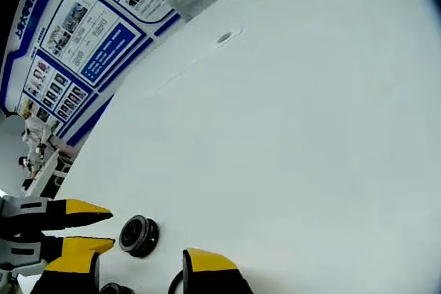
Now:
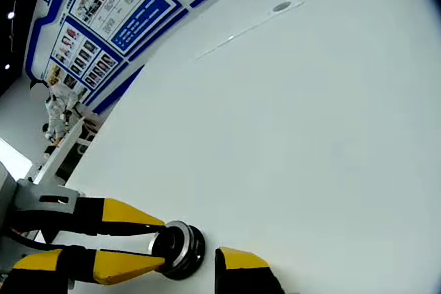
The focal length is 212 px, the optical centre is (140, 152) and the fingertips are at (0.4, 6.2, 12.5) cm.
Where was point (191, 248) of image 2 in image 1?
[147, 233]
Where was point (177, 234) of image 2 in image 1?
[137, 224]
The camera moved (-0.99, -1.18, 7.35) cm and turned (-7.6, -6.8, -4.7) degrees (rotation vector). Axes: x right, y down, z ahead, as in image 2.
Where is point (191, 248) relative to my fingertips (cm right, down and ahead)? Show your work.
Match in image 1: (147, 233)
Lens distortion: too large to triangulate
Estimated depth ≈ 12.8 cm
Right of the camera ≈ 3.4 cm
Down from the camera ≈ 6.4 cm
From the fingertips = (right, down, depth) − fingertips = (3.4, 6.4, 12.8) − (0.4, 6.2, 12.5) = (3.0, 0.2, 0.3) cm
Between the fingers? maybe
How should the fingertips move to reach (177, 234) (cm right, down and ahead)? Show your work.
Match in image 1: (137, 224)
Lens distortion: small
With the camera's turn undone = (137, 224) rotated by (7.6, 6.8, 4.7) degrees = (157, 195)
Disparity in y = 195 − 234 = -39 px
Pixels from centre = 195 − 152 = 43 px
Depth = (focal length × move down − pixels from centre × move ahead) / disparity = (212 × (-1.18) − 43 × 7.35) / (-39) = (-250.16 − 316.05) / (-39) = -566.21 / (-39) = 14.5 cm
Right of the camera ≈ 2.7 cm
Down from the camera ≈ 6.0 cm
From the fingertips = (right, down, depth) − fingertips = (2.7, 6.0, 14.5) − (0.4, 6.2, 12.5) = (2.3, -0.2, 2.0) cm
Between the fingers? no
